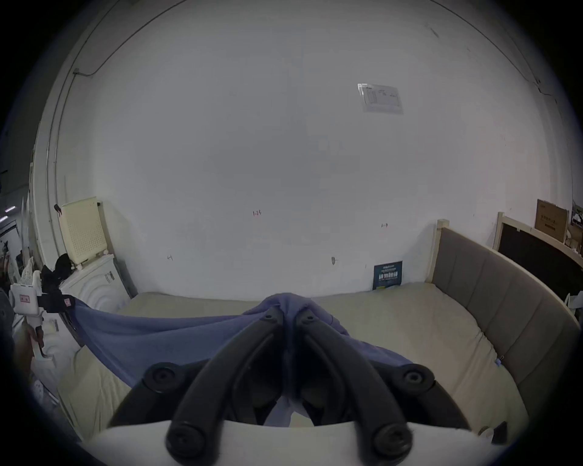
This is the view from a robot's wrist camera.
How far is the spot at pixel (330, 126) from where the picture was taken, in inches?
Around 26.2 inches.
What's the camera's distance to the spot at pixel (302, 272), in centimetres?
It's about 87.2 centimetres away.
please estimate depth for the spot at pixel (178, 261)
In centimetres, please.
Looks like 91.0 centimetres.
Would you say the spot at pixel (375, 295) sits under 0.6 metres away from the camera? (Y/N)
N
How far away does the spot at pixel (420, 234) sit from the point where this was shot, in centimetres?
I'd estimate 77.5 centimetres.
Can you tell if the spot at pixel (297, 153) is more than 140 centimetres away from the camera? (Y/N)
N
